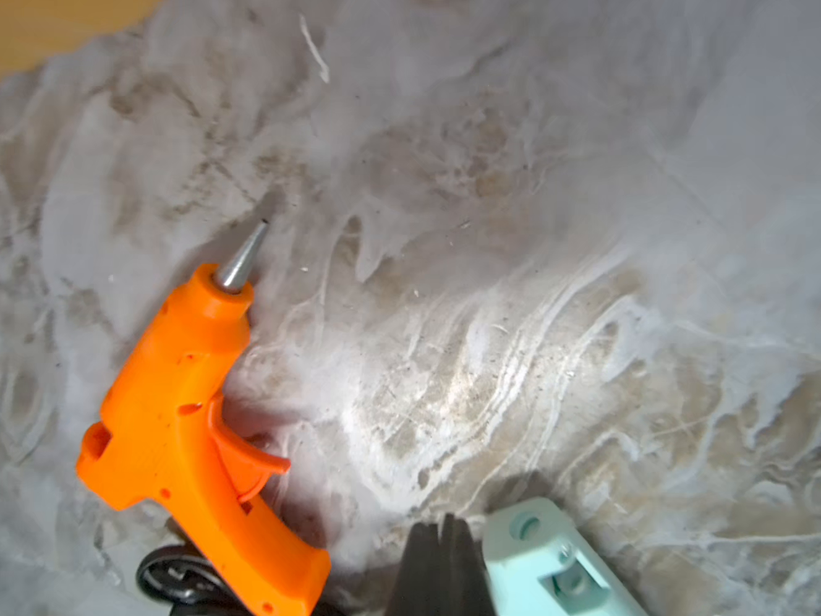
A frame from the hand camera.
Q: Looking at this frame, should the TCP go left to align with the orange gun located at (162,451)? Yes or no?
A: yes
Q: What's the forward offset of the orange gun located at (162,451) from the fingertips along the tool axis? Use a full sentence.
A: The forward offset of the orange gun located at (162,451) from the gripper's fingertips along the gripper's pointing direction is 0.046 m.
